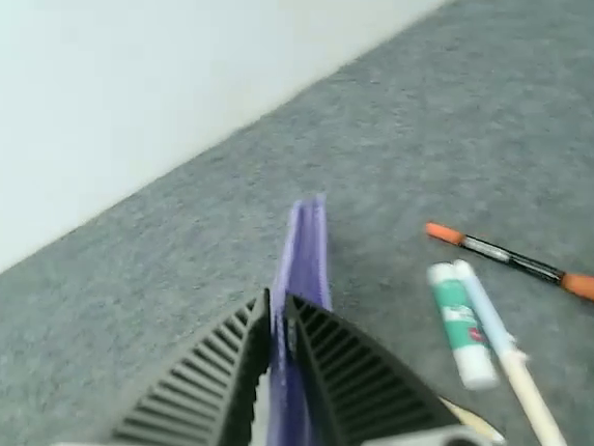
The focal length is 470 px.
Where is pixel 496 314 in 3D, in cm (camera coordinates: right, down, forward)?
(12.9, 5.9, 30.0)

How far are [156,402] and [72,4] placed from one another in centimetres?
35.1

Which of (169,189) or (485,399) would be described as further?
(169,189)

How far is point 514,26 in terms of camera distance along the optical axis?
48.5 centimetres

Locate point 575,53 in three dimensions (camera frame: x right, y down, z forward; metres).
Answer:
(0.266, -0.162, 0.443)

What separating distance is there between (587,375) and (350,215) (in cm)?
19.2

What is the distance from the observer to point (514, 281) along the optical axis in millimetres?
319

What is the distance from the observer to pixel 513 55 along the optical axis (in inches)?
18.00

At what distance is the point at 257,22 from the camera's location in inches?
17.40

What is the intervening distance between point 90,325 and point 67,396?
54 mm

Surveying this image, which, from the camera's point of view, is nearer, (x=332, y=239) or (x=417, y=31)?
(x=332, y=239)

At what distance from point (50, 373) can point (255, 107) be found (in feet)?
0.986

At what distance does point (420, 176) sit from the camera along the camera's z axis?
38.9 cm

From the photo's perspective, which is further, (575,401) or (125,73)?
(125,73)

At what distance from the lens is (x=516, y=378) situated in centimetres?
27.5

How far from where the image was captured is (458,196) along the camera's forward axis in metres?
0.370

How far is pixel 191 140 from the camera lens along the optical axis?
47.0 cm

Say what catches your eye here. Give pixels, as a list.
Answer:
- purple pouch (305, 258)
